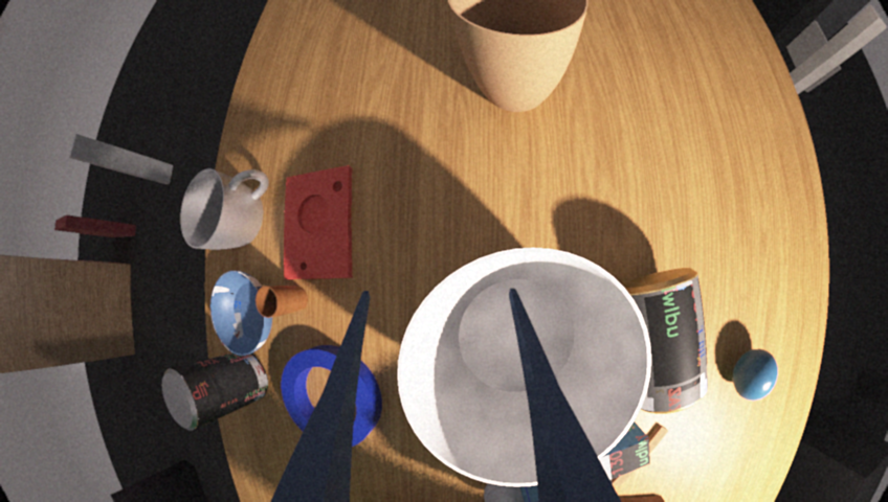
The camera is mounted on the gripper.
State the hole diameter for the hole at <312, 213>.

4.1 cm

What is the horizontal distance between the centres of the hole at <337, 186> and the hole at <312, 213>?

3.9 cm

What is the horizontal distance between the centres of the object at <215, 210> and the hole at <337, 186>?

14.8 cm

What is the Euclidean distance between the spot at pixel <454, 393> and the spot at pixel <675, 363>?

17.6 cm

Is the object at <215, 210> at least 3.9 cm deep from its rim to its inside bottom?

Yes

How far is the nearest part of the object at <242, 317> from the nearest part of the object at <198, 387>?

0.6 cm

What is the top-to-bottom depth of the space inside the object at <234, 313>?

2.8 cm

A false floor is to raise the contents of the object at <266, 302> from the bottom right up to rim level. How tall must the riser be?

4.5 cm

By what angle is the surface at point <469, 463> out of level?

89 degrees

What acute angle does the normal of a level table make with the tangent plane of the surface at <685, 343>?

88 degrees

